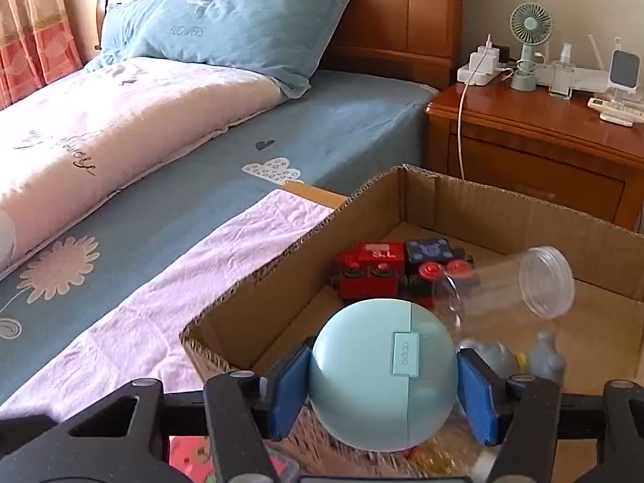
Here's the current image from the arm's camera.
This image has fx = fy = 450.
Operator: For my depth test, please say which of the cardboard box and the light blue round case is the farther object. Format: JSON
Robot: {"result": "cardboard box"}
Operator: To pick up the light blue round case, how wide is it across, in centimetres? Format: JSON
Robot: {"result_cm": 4.1}
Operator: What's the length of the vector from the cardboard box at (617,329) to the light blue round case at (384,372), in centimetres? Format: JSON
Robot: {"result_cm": 26.7}
